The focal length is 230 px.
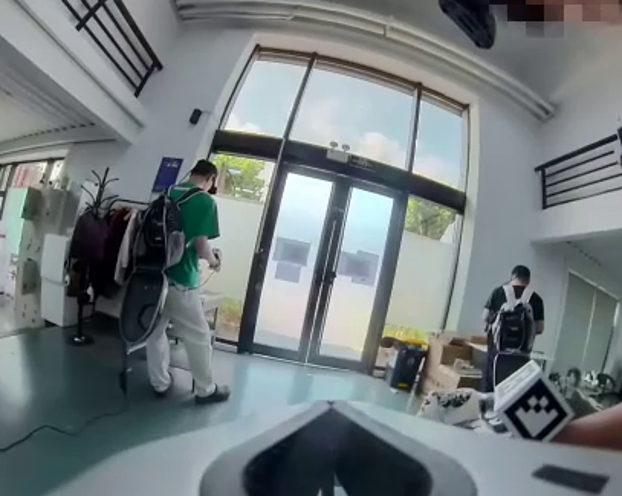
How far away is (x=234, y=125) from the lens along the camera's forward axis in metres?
3.050

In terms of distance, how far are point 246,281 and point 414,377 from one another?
7.574 ft

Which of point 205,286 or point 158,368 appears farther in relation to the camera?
point 205,286

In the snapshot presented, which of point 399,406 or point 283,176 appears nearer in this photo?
point 399,406

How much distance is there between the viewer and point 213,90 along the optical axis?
108.52 inches

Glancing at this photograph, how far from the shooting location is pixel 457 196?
2.907 meters

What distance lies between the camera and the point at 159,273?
1.307m

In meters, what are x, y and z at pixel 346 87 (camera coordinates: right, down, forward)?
(0.471, -2.423, 3.180)

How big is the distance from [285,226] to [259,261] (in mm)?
526

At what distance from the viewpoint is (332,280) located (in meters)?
2.737

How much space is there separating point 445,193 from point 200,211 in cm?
298.5

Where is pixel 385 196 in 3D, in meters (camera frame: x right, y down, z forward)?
(0.955, -0.694, 2.905)

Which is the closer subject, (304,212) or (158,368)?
(158,368)

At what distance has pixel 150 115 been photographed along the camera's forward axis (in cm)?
268.4

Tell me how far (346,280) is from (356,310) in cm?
40.3

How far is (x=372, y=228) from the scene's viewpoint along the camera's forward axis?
2839 millimetres

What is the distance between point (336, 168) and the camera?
9.484 feet

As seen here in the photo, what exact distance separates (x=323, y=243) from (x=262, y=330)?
1.297 meters

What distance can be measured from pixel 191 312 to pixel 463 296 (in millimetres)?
2904

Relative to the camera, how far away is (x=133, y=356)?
1.794 m

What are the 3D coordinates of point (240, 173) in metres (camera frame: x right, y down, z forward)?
(-0.899, -0.971, 2.932)
